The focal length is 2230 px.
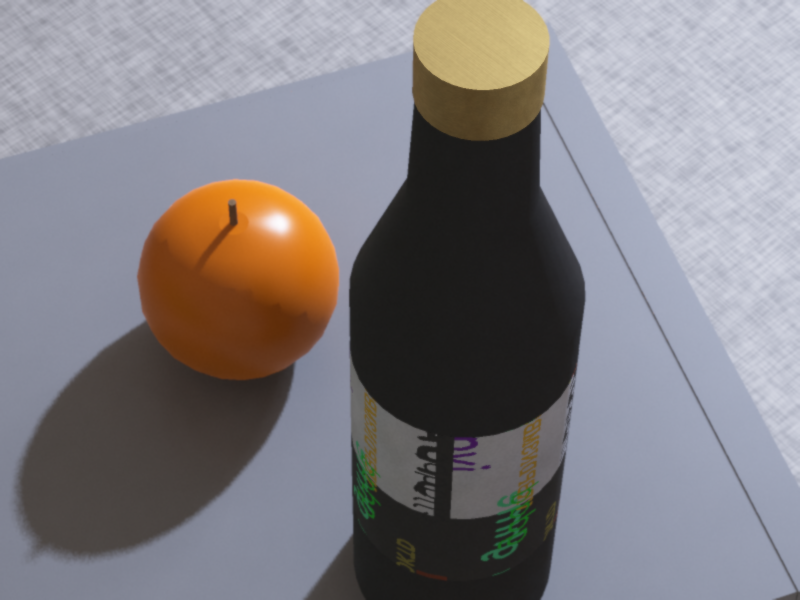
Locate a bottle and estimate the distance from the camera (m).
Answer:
(465,328), 0.536 m

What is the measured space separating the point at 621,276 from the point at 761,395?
568 millimetres

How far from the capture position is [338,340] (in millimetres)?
722

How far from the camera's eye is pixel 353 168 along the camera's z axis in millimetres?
764

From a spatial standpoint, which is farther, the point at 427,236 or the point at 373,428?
the point at 373,428

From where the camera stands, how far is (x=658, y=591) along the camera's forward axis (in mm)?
669

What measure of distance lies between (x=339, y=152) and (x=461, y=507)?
0.209 metres

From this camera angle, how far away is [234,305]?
67.0cm

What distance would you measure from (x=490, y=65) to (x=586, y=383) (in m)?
0.246

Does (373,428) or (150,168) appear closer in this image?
(373,428)

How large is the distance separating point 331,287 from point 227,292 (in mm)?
37

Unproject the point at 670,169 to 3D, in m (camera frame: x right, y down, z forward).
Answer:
(0.168, -0.081, 1.385)

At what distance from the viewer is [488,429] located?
1.846 feet

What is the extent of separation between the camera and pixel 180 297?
673mm

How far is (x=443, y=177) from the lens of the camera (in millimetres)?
507

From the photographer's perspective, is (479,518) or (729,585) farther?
(729,585)

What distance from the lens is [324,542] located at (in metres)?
0.678

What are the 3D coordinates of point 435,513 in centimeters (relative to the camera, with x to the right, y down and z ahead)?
(1.0, 5.7, 59.7)
